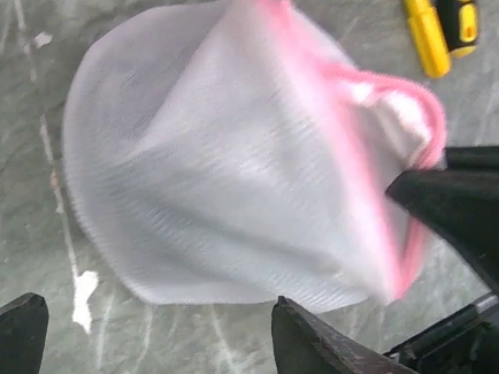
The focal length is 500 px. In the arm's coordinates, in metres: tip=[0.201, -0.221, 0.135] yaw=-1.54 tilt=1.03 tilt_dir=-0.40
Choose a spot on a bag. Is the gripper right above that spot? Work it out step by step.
Bag: pixel (242, 142)
Spot straight below the gripper: (30, 280)
Gap right in the image ≈ 0.040 m
Gap up in the image ≈ 0.055 m
Image right, in the arm's axes = (cos(yaw), sin(yaw)) = (cos(-1.54), sin(-1.54)) = (0.031, -1.000)
Image up, in the arm's axes = (-sin(yaw), cos(yaw)) = (1.000, 0.031)
Move = gap right × image right + gap up × image up = 0.040 × (0.031, -1.000) + 0.055 × (1.000, 0.031) = (0.056, -0.038) m
New position = tip + move = (0.201, -0.221) + (0.056, -0.038) = (0.257, -0.259) m
Distance to move = √(0.056² + (-0.038)²) = 0.068 m
Lined up (within 0.02 m)? 0.068 ≥ 0.02, so no
